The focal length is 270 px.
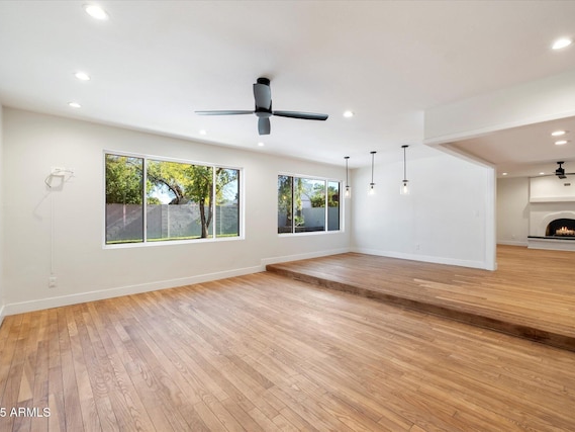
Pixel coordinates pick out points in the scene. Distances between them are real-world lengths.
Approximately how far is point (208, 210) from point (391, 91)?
412 cm

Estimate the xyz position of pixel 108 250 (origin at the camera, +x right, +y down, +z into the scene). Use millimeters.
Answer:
(-2873, 557, 4505)

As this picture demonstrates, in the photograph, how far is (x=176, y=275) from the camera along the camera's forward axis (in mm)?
5169

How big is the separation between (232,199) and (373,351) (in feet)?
14.3

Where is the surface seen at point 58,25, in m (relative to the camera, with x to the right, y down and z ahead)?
(-1.74, -1.45, 2.15)

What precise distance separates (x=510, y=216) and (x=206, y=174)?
1084cm

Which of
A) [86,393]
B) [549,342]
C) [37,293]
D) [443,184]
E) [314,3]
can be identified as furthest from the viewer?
[443,184]

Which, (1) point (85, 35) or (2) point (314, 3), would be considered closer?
(2) point (314, 3)

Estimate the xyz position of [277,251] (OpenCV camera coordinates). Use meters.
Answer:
(-0.23, 0.88, 6.68)

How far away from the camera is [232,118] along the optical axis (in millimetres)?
4036

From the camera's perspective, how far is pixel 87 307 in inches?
162

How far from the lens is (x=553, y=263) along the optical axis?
623 cm

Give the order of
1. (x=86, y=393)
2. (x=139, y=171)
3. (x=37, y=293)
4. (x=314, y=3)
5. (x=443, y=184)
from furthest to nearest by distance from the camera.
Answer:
(x=443, y=184)
(x=139, y=171)
(x=37, y=293)
(x=86, y=393)
(x=314, y=3)

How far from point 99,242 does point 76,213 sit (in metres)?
0.53

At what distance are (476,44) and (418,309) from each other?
3.16 metres

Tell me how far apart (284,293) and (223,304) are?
1.04 metres

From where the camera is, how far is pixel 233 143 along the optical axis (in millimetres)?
5480

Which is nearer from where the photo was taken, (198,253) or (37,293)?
(37,293)

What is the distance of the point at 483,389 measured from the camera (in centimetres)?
201

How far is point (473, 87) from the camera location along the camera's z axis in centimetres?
291

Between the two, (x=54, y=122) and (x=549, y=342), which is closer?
(x=549, y=342)

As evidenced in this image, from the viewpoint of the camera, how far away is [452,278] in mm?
4833

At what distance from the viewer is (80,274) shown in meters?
4.27
